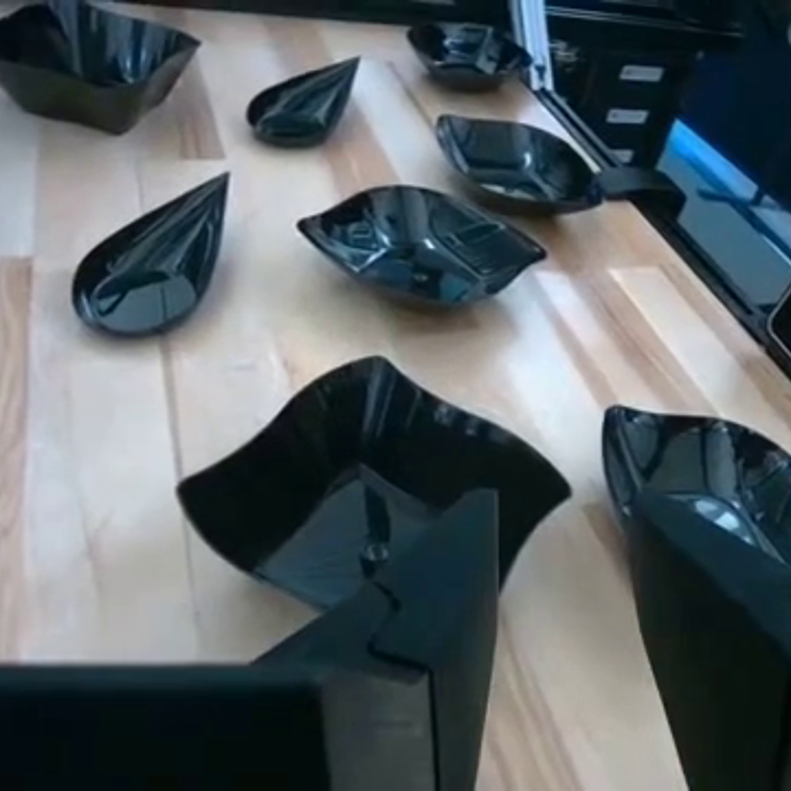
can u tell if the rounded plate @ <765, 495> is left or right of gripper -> right
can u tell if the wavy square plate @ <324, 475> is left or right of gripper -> left
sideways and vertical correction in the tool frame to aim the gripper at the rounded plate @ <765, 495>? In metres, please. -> 0.083 meters to the right; 0.062 meters down
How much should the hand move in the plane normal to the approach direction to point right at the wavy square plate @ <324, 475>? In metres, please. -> 0.069 meters to the left; 0.046 meters down
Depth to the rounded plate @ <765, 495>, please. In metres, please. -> 0.253 meters
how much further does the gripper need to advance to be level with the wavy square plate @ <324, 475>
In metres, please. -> 0.113 meters
